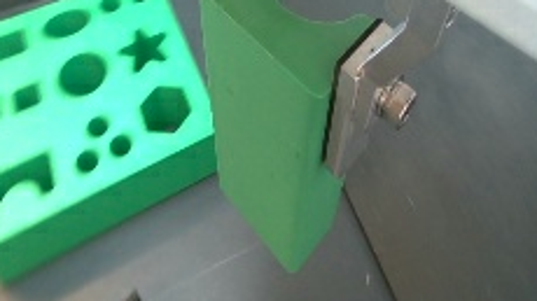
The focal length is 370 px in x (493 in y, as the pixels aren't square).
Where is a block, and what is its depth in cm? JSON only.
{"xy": [92, 110], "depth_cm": 36.7}
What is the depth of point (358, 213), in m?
0.368
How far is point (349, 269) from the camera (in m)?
0.351
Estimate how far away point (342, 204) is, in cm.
38.3
